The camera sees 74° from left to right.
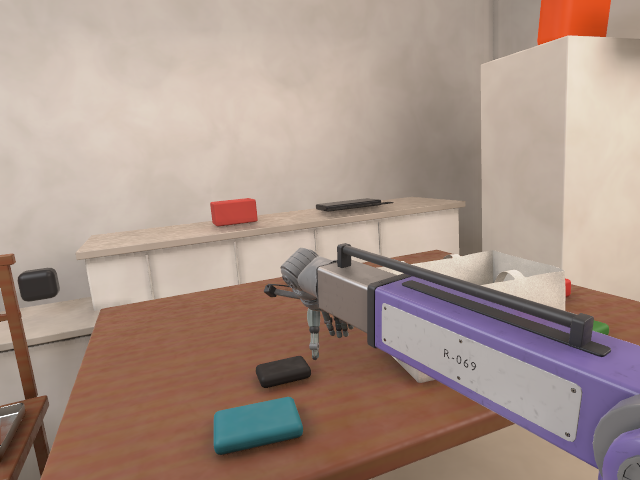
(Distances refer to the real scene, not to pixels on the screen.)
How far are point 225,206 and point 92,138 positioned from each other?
1096 millimetres

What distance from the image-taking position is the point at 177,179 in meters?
2.808

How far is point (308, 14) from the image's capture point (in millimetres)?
2977

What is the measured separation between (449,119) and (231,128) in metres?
1.812

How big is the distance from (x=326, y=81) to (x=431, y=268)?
2.275 m

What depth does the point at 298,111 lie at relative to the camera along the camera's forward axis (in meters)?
3.047

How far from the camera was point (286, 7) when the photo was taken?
9.562 feet

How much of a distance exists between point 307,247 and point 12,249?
70.19 inches

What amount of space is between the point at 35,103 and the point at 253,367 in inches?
91.34

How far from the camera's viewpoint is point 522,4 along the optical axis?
10.728ft

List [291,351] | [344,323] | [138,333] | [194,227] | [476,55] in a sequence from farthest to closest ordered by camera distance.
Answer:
[476,55], [194,227], [138,333], [291,351], [344,323]

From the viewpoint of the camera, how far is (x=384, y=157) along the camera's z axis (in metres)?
3.357

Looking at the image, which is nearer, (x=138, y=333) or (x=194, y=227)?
(x=138, y=333)

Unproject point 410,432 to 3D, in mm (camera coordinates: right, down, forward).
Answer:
(163, 347, 766)

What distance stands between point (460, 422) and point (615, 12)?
302.1 cm

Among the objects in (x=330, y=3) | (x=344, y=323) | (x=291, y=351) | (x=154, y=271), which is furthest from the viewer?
(x=330, y=3)

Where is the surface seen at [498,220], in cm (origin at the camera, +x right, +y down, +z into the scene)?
(102.1, -11.2, 243.5)

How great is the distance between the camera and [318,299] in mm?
725

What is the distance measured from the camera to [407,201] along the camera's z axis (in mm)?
2743

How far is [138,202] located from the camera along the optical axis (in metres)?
2.740

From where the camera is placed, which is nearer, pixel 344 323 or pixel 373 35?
pixel 344 323

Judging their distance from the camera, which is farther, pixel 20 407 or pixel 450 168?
pixel 450 168

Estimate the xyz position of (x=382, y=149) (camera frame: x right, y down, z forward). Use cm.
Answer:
(49.1, -71.1, 334.1)
